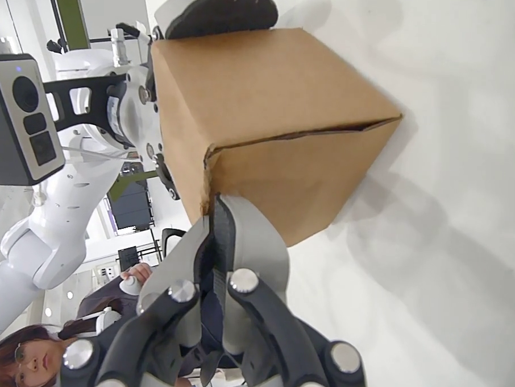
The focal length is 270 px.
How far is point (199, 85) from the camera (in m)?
0.106
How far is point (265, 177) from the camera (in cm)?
10.5
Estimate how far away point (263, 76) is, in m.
0.111
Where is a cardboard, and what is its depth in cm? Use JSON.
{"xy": [265, 118], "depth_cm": 9.7}
